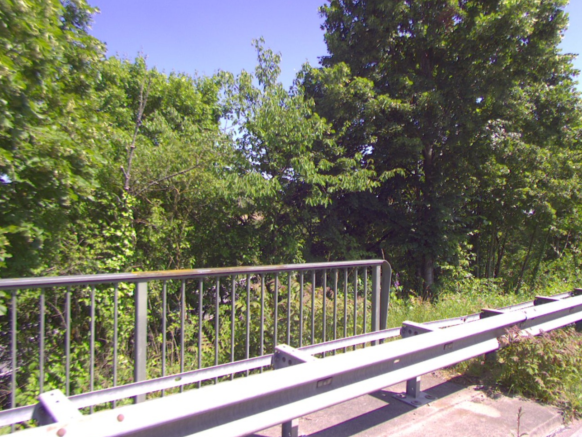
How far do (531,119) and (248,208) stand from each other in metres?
6.14

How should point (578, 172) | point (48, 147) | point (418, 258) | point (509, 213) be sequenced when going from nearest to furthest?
point (48, 147) < point (418, 258) < point (578, 172) < point (509, 213)

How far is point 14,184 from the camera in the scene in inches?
190

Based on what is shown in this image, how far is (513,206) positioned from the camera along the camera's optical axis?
14042mm

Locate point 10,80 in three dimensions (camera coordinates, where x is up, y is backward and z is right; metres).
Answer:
(1.03, -3.56, -2.17)

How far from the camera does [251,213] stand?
9901mm

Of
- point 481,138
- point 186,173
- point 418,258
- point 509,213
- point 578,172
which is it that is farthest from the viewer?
point 509,213

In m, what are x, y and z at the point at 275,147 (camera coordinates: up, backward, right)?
(1.31, -8.64, -0.30)

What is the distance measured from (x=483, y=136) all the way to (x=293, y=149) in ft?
13.7

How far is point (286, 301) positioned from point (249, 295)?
33.3 inches

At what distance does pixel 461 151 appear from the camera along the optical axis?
1192 centimetres

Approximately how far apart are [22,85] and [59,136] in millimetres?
1922

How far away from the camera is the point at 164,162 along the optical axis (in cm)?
655

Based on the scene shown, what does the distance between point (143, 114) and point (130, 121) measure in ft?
18.3

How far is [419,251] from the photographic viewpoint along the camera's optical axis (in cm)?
1055

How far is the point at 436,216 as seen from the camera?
10465mm

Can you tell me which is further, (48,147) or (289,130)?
(289,130)

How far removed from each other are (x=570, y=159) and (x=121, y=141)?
40.6ft

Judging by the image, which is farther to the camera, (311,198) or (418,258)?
(418,258)

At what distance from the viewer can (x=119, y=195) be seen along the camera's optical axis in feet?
25.0

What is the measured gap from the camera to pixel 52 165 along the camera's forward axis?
443cm

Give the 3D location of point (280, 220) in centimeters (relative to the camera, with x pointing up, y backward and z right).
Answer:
(-5, -949, -22)

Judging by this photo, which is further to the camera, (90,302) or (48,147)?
(90,302)
